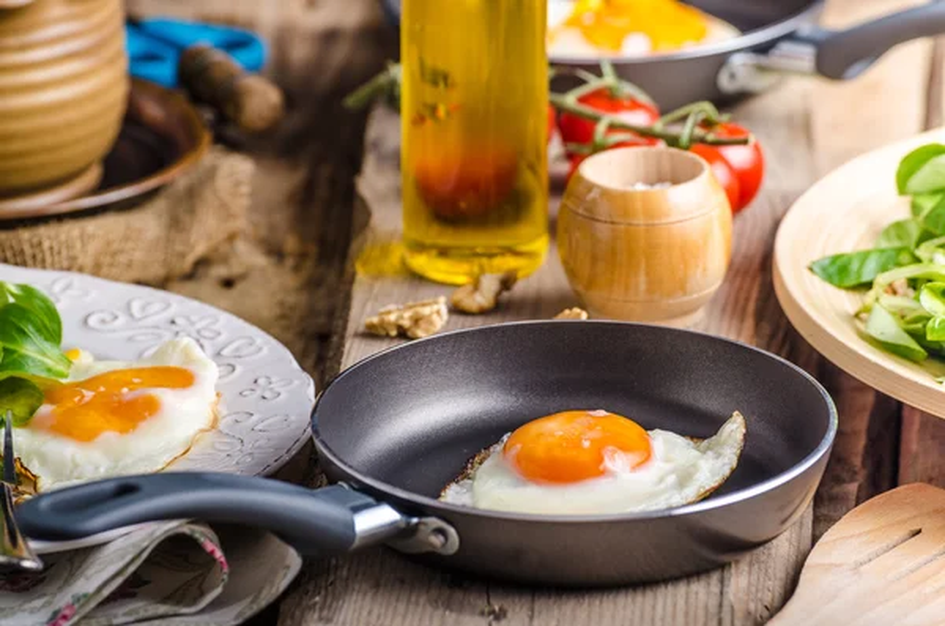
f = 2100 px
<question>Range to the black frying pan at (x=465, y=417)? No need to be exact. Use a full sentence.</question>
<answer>The black frying pan at (x=465, y=417) has a depth from the camera of 0.70 m.</answer>
